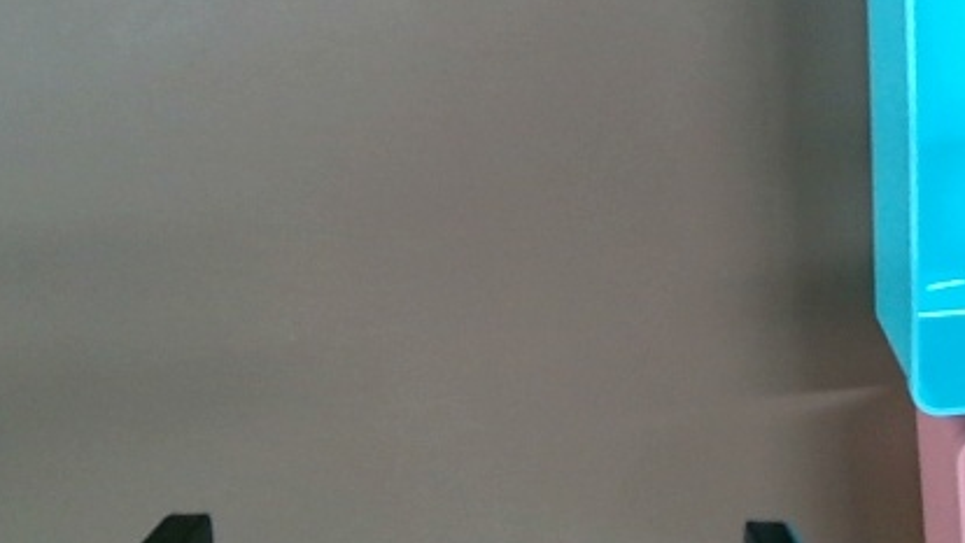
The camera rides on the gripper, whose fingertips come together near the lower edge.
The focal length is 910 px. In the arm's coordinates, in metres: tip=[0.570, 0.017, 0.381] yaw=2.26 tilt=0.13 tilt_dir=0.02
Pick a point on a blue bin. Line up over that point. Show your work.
Blue bin: pixel (889, 71)
Spot straight below the gripper: (574, 173)
Gap right in the picture ≈ 0.161 m
Gap up in the picture ≈ 0.064 m
Picture right, in the arm's axes = (cos(yaw), sin(yaw)) = (cos(2.26), sin(2.26)) = (-0.636, 0.772)
Picture up, in the arm's axes = (-sin(yaw), cos(yaw)) = (-0.772, -0.636)
Move = gap right × picture right + gap up × picture up = 0.161 × (-0.636, 0.772) + 0.064 × (-0.772, -0.636) = (-0.152, 0.084) m
New position = tip + move = (0.570, 0.017) + (-0.152, 0.084) = (0.418, 0.101) m
Distance to move = √((-0.152)² + 0.084²) = 0.174 m
Lined up to begin with (within 0.02 m)? 0.174 ≥ 0.02, so no
